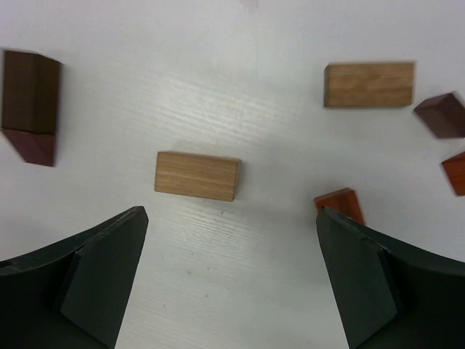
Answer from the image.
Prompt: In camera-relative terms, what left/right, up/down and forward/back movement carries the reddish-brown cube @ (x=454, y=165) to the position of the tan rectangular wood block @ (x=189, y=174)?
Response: Left 6.9 inches; down 0.2 inches; forward 0.2 inches

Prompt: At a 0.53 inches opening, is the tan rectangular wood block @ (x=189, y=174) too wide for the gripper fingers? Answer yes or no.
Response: Yes

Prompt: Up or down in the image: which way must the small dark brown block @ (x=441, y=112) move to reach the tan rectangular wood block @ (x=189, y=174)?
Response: Down

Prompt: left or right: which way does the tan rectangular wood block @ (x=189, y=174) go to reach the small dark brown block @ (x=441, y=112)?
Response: Right

